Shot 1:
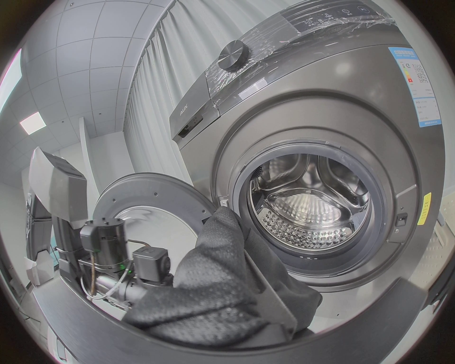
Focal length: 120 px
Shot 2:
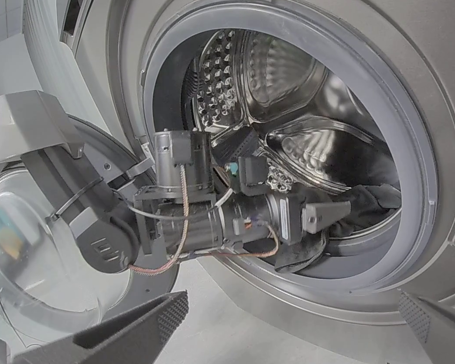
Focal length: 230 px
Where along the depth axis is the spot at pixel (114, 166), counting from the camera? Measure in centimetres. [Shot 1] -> Around 310.6 centimeters.
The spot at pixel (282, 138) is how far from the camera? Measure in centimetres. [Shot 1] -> 18.3 centimeters.
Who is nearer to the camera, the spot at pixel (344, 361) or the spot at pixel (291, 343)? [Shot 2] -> The closer one is the spot at pixel (344, 361).
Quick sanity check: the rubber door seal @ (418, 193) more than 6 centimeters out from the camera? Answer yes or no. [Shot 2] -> Yes
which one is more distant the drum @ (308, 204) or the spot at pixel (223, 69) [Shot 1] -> The drum @ (308, 204), by depth.
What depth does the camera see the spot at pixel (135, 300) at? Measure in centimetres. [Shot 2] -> It's 41.1 centimeters away.
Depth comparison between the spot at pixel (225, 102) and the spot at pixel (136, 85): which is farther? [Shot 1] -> That's the spot at pixel (136, 85).
